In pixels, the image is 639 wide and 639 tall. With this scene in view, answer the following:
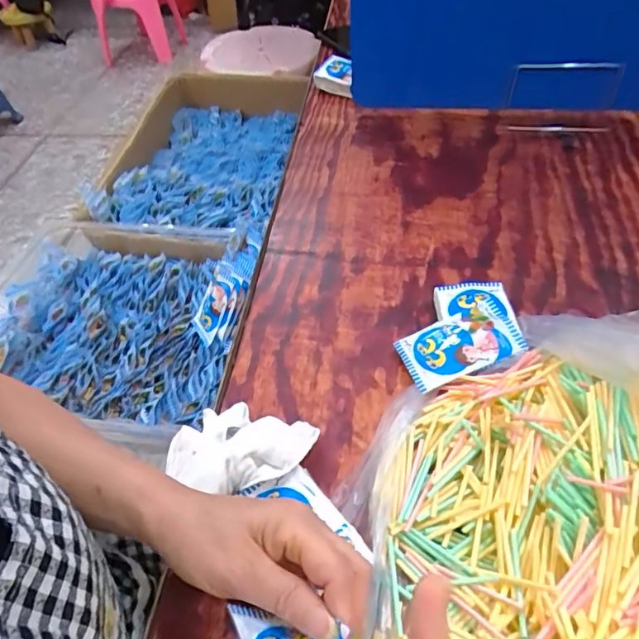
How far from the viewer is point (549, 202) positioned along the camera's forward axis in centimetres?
63.5

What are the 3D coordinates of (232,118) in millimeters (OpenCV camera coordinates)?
(-191, -443, 1089)

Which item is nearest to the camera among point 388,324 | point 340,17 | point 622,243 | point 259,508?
point 259,508

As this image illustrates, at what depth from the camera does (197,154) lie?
3.418 feet

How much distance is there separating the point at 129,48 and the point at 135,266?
6.826 ft

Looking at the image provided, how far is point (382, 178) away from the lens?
2.205ft

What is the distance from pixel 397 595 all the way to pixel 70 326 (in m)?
0.581

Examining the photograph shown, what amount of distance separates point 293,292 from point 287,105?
0.663 metres

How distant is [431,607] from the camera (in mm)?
209

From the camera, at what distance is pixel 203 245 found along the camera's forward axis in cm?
76.6

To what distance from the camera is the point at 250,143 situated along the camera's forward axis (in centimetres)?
106.5

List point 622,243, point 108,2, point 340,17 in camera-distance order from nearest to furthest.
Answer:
1. point 622,243
2. point 340,17
3. point 108,2

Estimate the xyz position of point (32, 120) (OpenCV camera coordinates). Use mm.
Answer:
(-1183, -822, 2041)

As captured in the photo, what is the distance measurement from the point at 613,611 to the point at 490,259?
366mm

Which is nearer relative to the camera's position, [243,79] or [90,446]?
[90,446]

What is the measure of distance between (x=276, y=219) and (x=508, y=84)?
435mm

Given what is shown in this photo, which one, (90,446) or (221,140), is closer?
(90,446)

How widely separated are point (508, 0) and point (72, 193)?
1614 mm

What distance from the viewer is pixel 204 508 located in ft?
0.951

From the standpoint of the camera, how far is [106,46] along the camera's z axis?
7.366 feet

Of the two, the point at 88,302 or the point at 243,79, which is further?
the point at 243,79

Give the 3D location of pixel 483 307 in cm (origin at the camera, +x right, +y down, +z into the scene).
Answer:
(16.0, -1.2, 48.2)

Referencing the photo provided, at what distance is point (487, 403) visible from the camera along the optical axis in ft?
1.351
